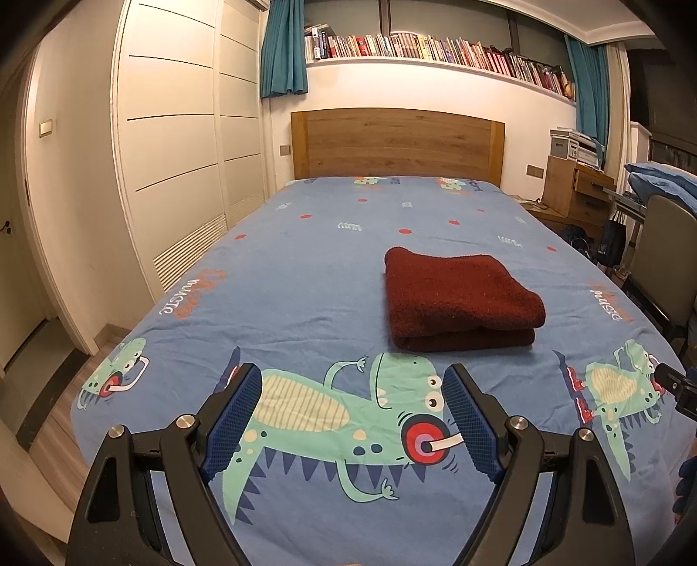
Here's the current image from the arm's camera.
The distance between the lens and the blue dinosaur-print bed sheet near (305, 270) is 0.479 m.
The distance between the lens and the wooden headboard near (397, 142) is 1.690 m.
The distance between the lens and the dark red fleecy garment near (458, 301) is 0.339 m.
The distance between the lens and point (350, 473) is 0.181 m.
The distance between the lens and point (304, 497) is 0.161 m.
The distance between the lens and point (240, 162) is 1.538 m.
